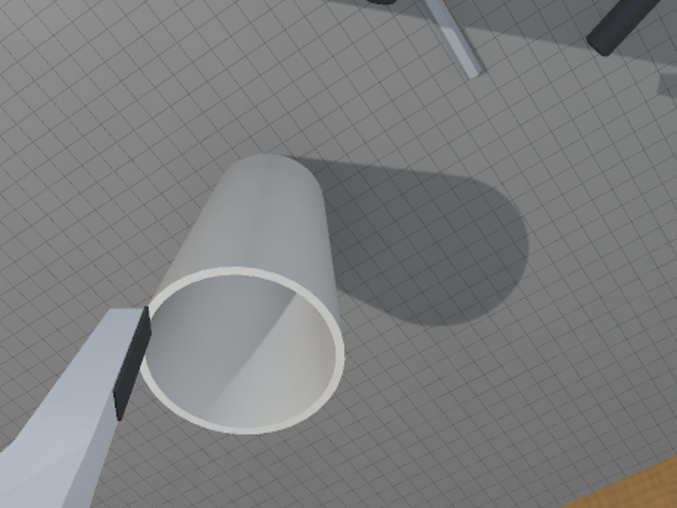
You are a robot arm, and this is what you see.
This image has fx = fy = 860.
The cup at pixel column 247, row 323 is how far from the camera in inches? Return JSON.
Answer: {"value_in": 13.8}
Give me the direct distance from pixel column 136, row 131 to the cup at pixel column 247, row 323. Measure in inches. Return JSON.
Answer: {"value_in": 3.8}
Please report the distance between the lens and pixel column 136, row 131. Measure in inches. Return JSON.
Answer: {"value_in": 14.4}
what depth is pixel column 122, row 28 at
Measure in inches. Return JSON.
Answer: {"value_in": 13.5}
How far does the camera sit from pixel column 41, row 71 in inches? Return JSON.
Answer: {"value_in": 13.9}
